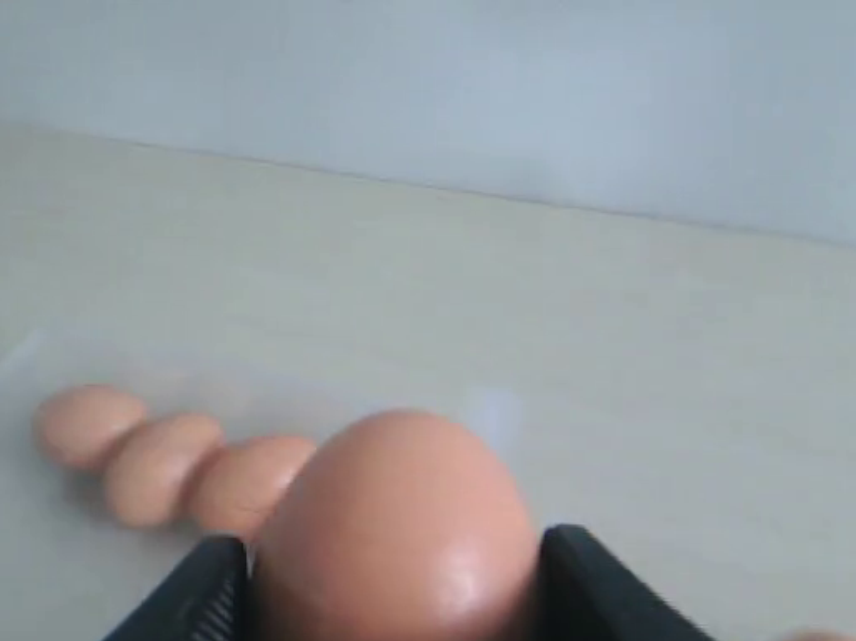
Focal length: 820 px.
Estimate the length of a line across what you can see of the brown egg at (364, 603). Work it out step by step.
Real size ≈ 3.5 cm
Opposite edges: (255, 603), (533, 603)
Size in the image = 533 − 255 = 278 px
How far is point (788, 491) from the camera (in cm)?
34.4
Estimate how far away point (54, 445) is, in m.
0.371
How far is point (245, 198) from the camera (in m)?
0.551
